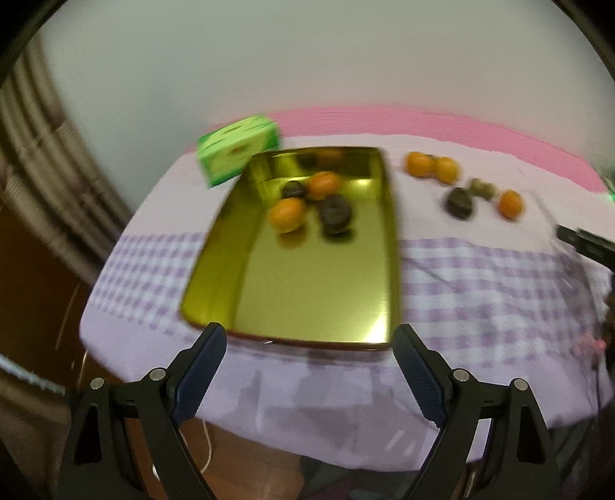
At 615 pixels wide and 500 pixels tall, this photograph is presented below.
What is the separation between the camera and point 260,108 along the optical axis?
0.493 metres

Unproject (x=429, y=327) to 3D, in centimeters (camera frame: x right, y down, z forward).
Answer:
(10.7, 5.9, 18.2)

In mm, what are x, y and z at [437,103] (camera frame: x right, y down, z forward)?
(309, -373, 410)

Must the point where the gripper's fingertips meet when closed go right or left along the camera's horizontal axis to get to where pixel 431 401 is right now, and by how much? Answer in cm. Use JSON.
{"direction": "right", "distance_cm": 4.4}

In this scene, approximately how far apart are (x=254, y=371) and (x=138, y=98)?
0.756 m

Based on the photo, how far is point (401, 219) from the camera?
25.7cm

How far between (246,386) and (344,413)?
86 millimetres

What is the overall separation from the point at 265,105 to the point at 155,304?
19.91 inches

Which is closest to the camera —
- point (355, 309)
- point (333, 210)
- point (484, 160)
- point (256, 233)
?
point (355, 309)

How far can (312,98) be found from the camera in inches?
18.28

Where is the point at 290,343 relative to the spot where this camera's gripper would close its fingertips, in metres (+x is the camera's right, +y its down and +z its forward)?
(-0.012, 0.024, 0.028)

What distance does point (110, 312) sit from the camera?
24.3 cm

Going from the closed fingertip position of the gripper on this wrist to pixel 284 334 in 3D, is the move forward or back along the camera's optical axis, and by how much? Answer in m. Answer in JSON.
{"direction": "forward", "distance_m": 0.075}

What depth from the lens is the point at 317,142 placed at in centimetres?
39.0

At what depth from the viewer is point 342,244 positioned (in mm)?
250

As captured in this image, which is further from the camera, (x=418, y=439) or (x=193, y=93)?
(x=193, y=93)

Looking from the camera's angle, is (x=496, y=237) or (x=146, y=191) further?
(x=146, y=191)

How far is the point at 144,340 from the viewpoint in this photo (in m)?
0.214

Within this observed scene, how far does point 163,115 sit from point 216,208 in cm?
47.6

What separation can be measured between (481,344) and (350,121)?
45.9cm

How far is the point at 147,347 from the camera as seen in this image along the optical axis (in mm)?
210

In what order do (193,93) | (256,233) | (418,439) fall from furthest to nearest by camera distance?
(193,93) → (256,233) → (418,439)

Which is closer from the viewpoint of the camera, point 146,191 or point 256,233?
point 256,233

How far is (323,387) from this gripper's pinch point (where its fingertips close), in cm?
8.1

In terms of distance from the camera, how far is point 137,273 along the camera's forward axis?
0.895 ft

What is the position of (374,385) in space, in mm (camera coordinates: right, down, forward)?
(54, 101, 166)

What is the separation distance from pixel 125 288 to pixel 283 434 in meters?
0.280
